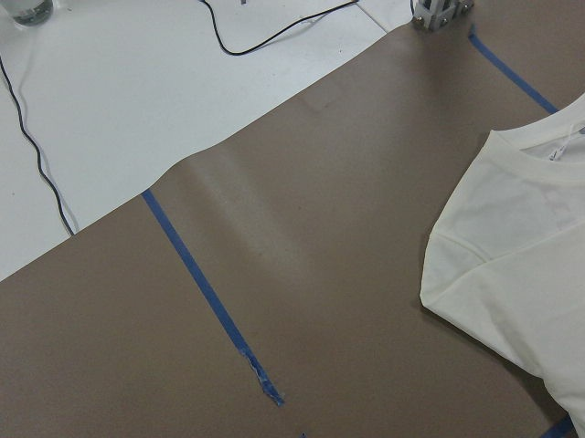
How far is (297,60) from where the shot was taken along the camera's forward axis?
0.63m

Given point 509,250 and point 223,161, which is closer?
point 509,250

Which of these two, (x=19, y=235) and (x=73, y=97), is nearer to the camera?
(x=19, y=235)

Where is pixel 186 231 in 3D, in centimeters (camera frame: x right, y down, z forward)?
(-10.8, 1.0, 43.2)

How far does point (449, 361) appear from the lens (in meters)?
0.37

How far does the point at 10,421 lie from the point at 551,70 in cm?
64.5

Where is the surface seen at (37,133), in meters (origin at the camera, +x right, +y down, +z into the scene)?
(-0.373, -0.129, 0.621)

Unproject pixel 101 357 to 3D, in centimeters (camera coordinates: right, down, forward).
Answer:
(-17.8, 12.7, 39.5)

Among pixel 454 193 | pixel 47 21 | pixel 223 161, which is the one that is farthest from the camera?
pixel 47 21

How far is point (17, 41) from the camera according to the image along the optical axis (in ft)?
2.27

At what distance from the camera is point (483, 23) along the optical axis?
1.617 feet

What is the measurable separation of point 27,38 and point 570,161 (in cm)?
79.6

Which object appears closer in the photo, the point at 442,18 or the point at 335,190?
the point at 335,190

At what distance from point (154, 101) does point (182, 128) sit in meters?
0.07

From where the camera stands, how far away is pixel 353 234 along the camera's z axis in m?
0.42

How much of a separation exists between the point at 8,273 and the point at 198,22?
1.503 ft

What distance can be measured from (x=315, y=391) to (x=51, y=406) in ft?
0.79

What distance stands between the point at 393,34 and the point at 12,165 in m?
0.55

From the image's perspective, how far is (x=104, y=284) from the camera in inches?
16.53

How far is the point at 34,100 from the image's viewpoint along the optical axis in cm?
64.3

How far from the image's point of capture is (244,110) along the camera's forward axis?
60.2 centimetres

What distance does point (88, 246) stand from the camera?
0.43 metres

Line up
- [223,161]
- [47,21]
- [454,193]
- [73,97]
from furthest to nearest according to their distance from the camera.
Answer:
1. [47,21]
2. [73,97]
3. [223,161]
4. [454,193]
